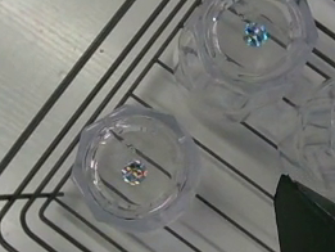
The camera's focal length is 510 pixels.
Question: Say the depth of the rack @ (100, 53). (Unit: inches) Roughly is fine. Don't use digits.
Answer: fifteen inches

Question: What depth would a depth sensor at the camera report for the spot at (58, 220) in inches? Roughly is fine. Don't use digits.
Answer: fourteen inches

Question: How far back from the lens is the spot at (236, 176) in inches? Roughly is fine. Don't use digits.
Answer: fifteen inches

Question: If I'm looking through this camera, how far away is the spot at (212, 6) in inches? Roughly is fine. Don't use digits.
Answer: eleven inches

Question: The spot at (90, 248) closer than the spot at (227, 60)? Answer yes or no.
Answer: no

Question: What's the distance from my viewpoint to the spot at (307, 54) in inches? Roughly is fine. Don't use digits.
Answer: eleven inches

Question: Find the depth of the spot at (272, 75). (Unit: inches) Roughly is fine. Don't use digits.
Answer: eleven inches

